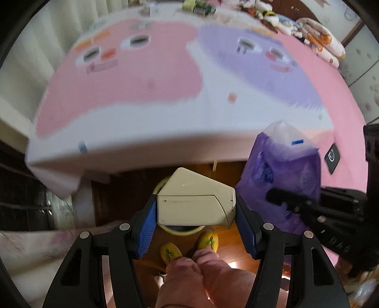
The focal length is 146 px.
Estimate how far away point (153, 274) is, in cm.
63.8
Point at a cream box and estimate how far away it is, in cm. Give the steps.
Location: (197, 204)
Opposite edges: (157, 199), (235, 196)
Span in pixels = √((235 − 157)² + (199 − 196)²) = 78 px
True span ≈ 5.9 cm
Depth = focal length × true span ÷ span in pixels = 146 × 5.9 ÷ 78 = 11.0 cm
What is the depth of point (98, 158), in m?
0.17
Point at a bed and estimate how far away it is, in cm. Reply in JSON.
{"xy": [142, 133], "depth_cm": 16.0}
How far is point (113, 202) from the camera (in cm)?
73.1
